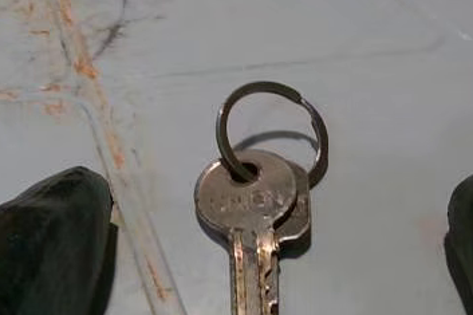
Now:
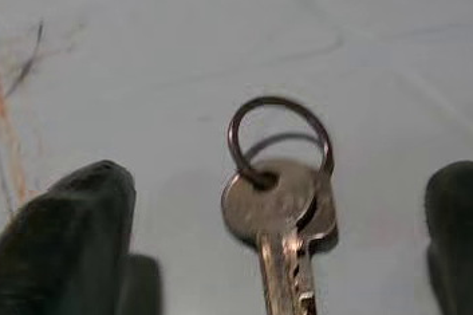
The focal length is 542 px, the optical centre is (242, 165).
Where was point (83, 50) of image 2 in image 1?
[172, 20]
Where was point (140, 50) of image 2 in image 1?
[232, 27]
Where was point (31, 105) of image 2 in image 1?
[121, 70]
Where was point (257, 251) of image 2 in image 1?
moved
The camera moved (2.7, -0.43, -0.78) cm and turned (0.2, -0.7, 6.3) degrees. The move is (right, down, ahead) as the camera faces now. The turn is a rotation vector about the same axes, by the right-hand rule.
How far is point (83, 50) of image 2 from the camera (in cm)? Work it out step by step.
Same point in image 1: (172, 20)
Lens distortion: small
Corrected for the turn = (172, 20) rotated by (-0.2, 0.7, -6.3) degrees = (163, 30)
Parallax in x = 163 - 83 = 80 px
Pixels from centre = 163 - 242 = -79 px
Depth = (focal length · move right - pixels from centre · move ahead) / parallax = (542 · 2.7 - (-79) · (-0.78)) / 80 = (1463.4 - 61.62) / 80 = 1401.78 / 80 = 17.5 cm
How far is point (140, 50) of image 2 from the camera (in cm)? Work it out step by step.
Same point in image 1: (232, 27)
Lens distortion: small
Corrected for the turn = (232, 27) rotated by (-0.2, 0.7, -6.3) degrees = (224, 31)
Parallax in x = 224 - 140 = 84 px
Pixels from centre = 224 - 242 = -18 px
Depth = (focal length · move right - pixels from centre · move ahead) / parallax = (542 · 2.7 - (-18) · (-0.78)) / 84 = (1463.4 - 14.04) / 84 = 1449.36 / 84 = 17.3 cm
